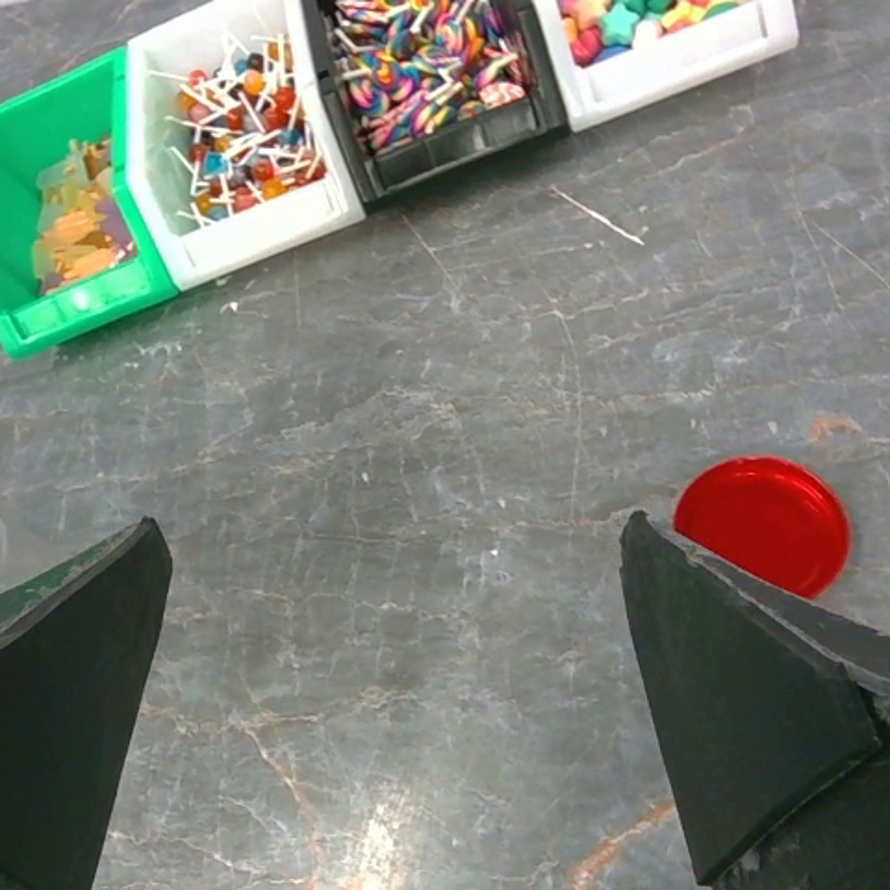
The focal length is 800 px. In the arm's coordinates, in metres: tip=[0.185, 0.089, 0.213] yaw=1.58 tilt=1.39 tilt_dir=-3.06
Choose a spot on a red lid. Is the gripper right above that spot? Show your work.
Red lid: at (761, 514)
Where the gripper would land: (569, 720)
Gap right in the image ≈ 0.086 m
Gap up in the image ≈ 0.074 m
Image right, in the arm's axes = (cos(yaw), sin(yaw)) = (cos(1.58), sin(1.58)) = (-0.009, 1.000)
Image up, in the arm's axes = (-sin(yaw), cos(yaw)) = (-1.000, -0.009)
Move = gap right × image right + gap up × image up = 0.086 × (-0.009, 1.000) + 0.074 × (-1.000, -0.009) = (-0.075, 0.085) m
New position = tip + move = (0.185, 0.089) + (-0.075, 0.085) = (0.110, 0.174) m
Length of the move = √((-0.075)² + 0.085²) = 0.113 m
Lined up (within 0.02 m)? 0.113 ≥ 0.02, so no
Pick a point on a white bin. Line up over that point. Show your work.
White bin: at (204, 251)
Where the gripper would land: (569, 720)
Gap right in the image ≈ -0.180 m
Gap up in the image ≈ 0.266 m
Image right, in the arm's axes = (cos(yaw), sin(yaw)) = (cos(1.58), sin(1.58)) = (-0.009, 1.000)
Image up, in the arm's axes = (-sin(yaw), cos(yaw)) = (-1.000, -0.009)
Move = gap right × image right + gap up × image up = -0.180 × (-0.009, 1.000) + 0.266 × (-1.000, -0.009) = (-0.264, -0.182) m
New position = tip + move = (0.185, 0.089) + (-0.264, -0.182) = (-0.079, -0.093) m
Length of the move = √((-0.264)² + (-0.182)²) = 0.321 m
Already lined up (within 0.02 m)? 0.321 ≥ 0.02, so no
